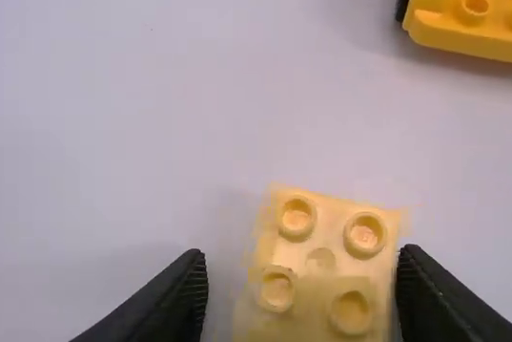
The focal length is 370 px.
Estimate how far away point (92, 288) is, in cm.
10.1
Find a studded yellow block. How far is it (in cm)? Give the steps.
Position in the image: (316, 299)
Opposite edges: (249, 271), (392, 288)
Size in pixels = √((392 − 249)² + (288 − 271)²) = 144 px
Physical size ≈ 3.2 cm
Depth = focal length × physical size / size in pixels = 370 × 3.2 / 144 = 8.2 cm
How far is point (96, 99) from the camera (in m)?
0.128
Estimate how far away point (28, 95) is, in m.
0.129
